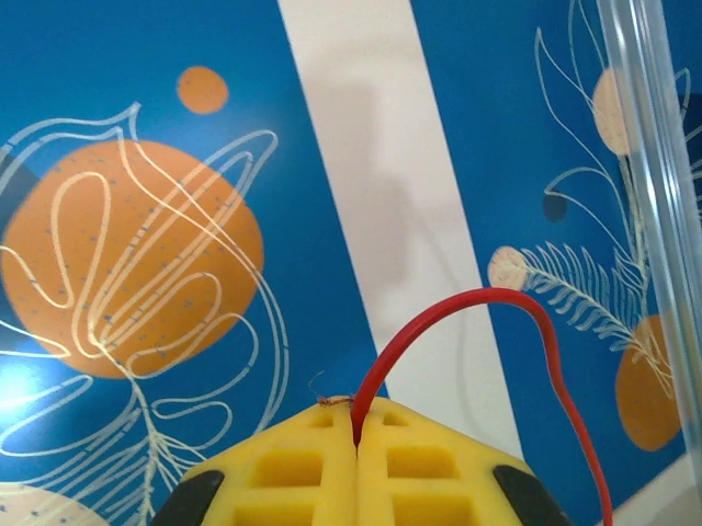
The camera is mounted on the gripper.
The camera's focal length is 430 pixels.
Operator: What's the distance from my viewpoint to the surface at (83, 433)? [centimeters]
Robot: 27.8 cm
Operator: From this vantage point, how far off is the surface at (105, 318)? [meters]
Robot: 0.285 m
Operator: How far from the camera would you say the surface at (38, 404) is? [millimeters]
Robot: 269 mm
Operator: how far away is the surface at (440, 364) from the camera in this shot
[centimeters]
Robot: 39.1 cm
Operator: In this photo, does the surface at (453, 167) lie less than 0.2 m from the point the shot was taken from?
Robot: no
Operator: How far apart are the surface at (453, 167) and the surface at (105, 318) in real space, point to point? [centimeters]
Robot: 31.0 cm
